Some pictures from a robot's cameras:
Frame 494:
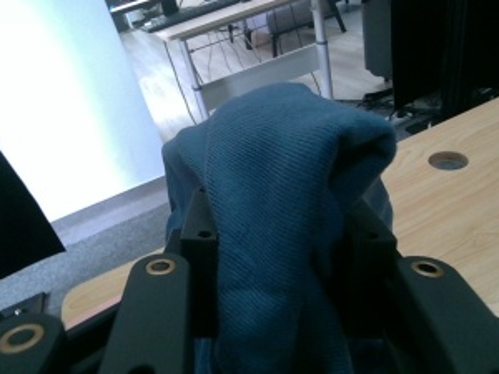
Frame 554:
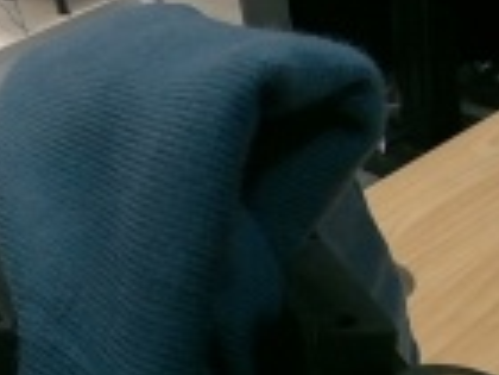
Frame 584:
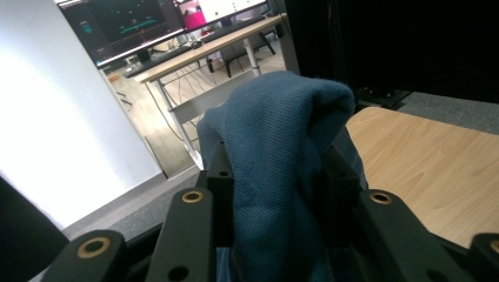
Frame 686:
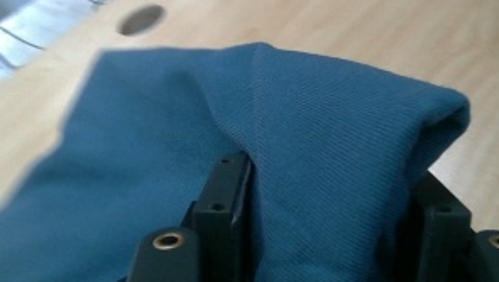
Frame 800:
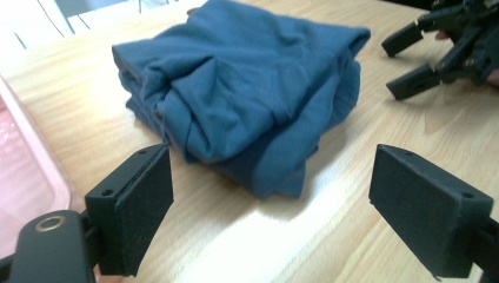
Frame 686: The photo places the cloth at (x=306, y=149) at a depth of nine centimetres.
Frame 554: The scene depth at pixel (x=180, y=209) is seven centimetres.
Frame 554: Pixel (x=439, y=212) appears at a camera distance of sixty centimetres.
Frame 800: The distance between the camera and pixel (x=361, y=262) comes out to sixteen centimetres.
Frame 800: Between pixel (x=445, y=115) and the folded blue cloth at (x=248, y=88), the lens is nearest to the folded blue cloth at (x=248, y=88).
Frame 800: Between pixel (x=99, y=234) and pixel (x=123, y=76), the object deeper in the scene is pixel (x=123, y=76).
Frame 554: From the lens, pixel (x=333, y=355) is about eight centimetres away.
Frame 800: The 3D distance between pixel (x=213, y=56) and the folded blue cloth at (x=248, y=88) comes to four centimetres.
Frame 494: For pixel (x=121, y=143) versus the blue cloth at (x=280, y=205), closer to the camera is the blue cloth at (x=280, y=205).
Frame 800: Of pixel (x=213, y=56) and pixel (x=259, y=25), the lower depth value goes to pixel (x=213, y=56).
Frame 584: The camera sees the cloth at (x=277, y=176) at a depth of seven centimetres.
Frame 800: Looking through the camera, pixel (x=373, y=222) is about eighteen centimetres away.
